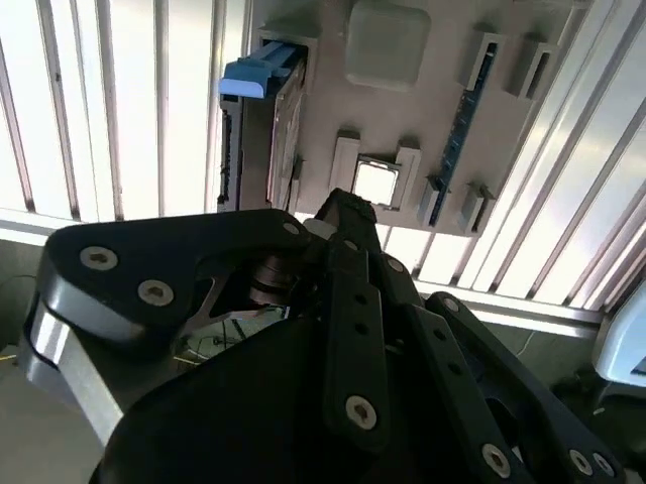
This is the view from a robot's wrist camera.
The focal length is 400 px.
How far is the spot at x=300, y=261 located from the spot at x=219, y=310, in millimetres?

25 mm

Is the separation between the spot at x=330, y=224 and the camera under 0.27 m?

Yep

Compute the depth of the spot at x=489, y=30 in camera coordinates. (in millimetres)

264 mm

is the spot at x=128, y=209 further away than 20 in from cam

Nope

